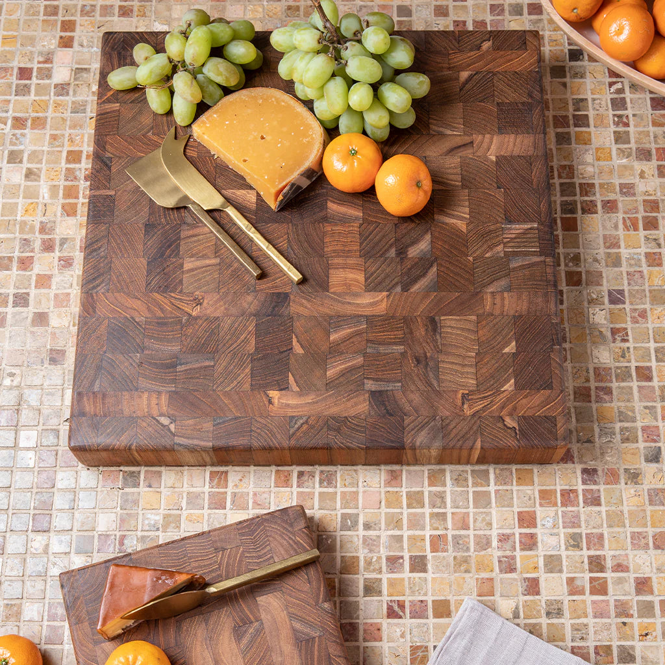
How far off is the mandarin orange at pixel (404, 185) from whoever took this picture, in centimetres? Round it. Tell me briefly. The mandarin orange at pixel (404, 185) appears at a camera distance of 103 centimetres.
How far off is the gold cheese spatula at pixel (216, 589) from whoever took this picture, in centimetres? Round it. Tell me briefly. The gold cheese spatula at pixel (216, 589) appears at a camera distance of 101 centimetres.
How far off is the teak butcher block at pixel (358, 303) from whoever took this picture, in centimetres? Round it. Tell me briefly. The teak butcher block at pixel (358, 303) appears at a camera distance of 107 centimetres.
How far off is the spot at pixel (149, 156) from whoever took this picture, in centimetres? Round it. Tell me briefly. The spot at pixel (149, 156) appears at a camera distance of 110 centimetres.
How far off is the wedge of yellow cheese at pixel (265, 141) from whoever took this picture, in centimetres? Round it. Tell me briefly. The wedge of yellow cheese at pixel (265, 141) appears at a camera distance of 108 centimetres.
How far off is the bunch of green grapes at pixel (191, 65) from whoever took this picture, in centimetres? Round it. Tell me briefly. The bunch of green grapes at pixel (191, 65) appears at a camera distance of 107 centimetres.
